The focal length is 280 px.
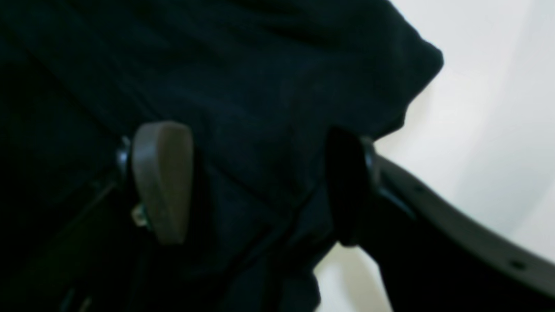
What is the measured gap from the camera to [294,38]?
0.14 m

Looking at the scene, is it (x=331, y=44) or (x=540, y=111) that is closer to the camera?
(x=331, y=44)

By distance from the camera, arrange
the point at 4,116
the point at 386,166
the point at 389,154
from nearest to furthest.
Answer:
the point at 386,166 → the point at 4,116 → the point at 389,154

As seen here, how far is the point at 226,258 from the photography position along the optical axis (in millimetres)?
129

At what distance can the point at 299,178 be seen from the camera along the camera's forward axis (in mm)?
138

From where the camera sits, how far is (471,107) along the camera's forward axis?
19.3 cm

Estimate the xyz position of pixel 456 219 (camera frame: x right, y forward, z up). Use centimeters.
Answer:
(3.9, 6.4, -1.4)

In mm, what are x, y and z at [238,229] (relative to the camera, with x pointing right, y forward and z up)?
(-19, 132, -35)

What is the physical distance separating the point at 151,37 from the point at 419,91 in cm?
13.9

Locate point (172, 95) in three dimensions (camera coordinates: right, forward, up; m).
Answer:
(-0.048, 0.128, 0.028)

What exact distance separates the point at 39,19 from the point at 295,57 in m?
0.11

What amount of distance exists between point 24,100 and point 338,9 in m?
0.15

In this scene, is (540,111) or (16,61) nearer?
(16,61)

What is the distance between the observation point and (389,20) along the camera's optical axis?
0.15 metres

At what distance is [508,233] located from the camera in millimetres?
210

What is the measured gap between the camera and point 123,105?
123 millimetres

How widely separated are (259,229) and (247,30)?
9.6cm

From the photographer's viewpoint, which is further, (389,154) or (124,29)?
(389,154)

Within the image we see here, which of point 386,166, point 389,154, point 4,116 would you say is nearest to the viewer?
point 386,166

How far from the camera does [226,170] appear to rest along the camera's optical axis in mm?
132

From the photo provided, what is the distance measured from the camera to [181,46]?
0.428ft

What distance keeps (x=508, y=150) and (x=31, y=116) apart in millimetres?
278

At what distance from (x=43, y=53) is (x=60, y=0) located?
2.5cm
